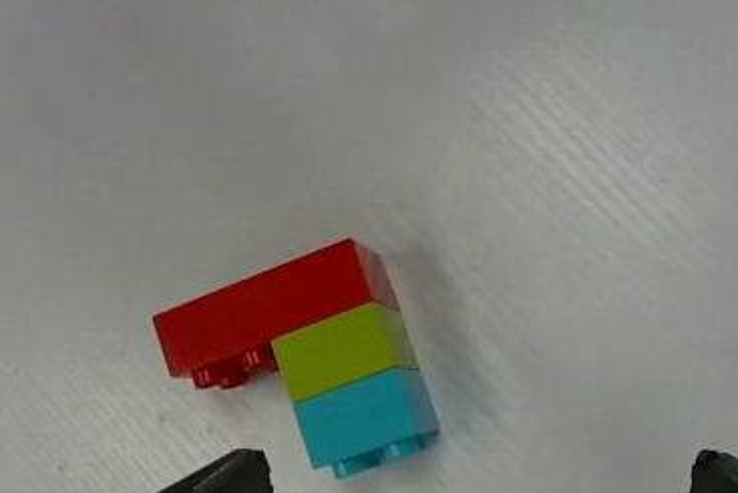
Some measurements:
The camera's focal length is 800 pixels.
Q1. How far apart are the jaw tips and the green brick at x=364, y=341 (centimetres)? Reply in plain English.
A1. The straight-line distance between the gripper tips and the green brick at x=364, y=341 is 7.9 cm.

